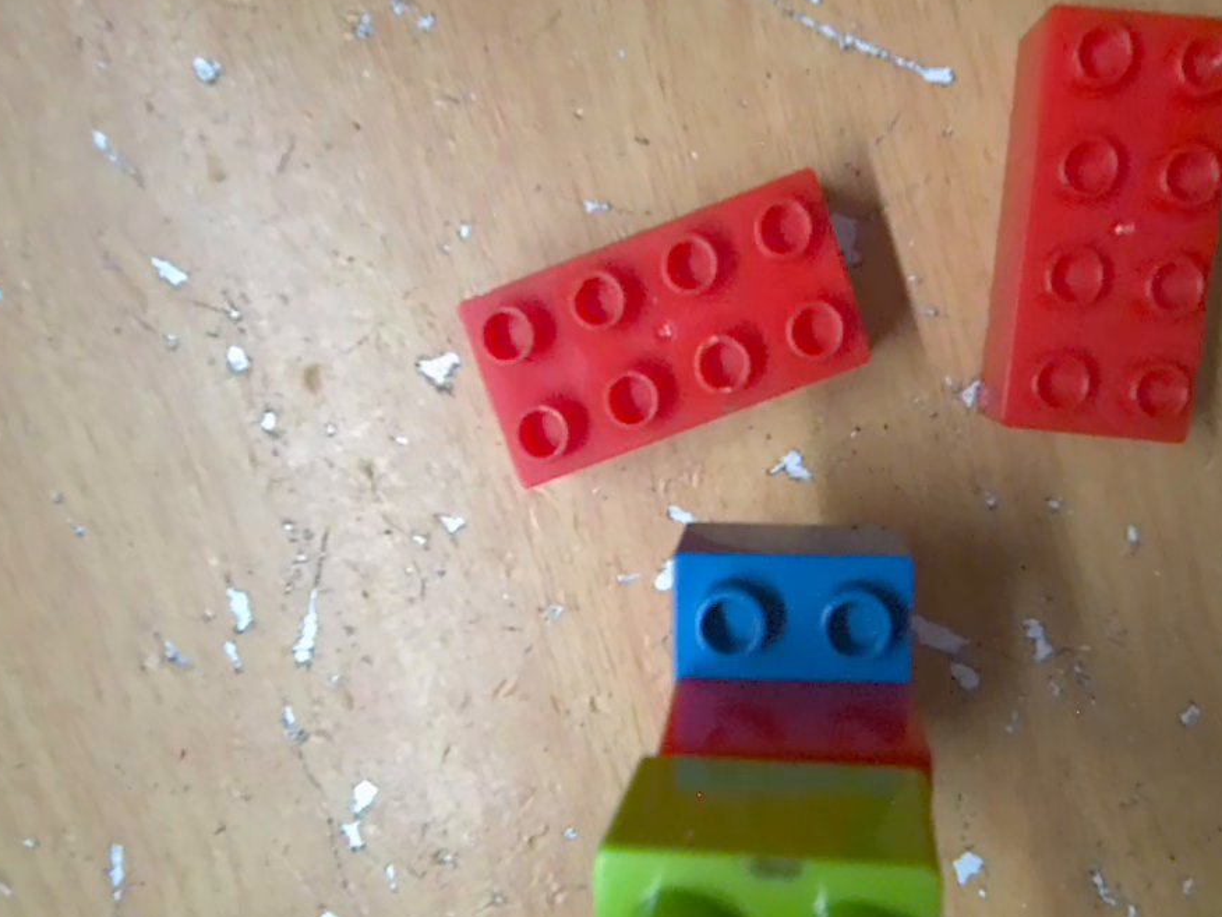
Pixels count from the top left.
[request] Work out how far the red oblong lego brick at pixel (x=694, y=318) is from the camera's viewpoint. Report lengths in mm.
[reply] About 155 mm
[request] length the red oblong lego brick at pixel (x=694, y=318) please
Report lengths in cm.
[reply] About 6.2 cm
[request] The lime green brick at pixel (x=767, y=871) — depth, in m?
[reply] About 0.080 m
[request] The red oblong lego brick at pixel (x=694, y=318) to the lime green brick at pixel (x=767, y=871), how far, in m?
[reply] About 0.093 m
